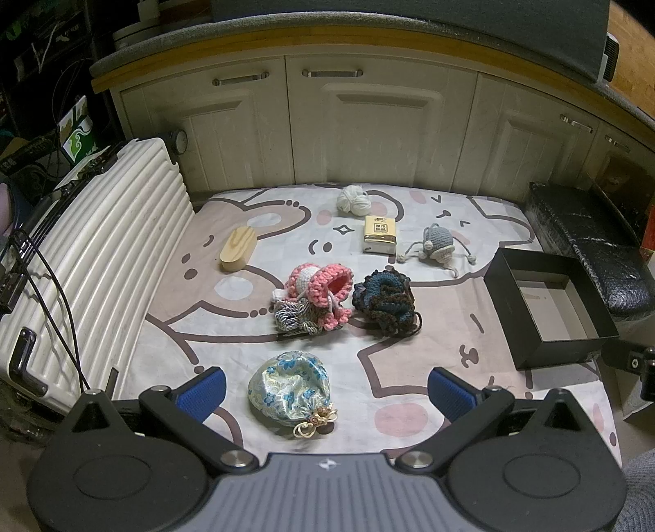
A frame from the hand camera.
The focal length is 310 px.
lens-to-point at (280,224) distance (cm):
55
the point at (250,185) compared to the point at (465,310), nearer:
point at (465,310)
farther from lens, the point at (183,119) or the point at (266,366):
point at (183,119)
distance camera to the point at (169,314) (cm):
44
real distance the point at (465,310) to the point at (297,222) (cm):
33
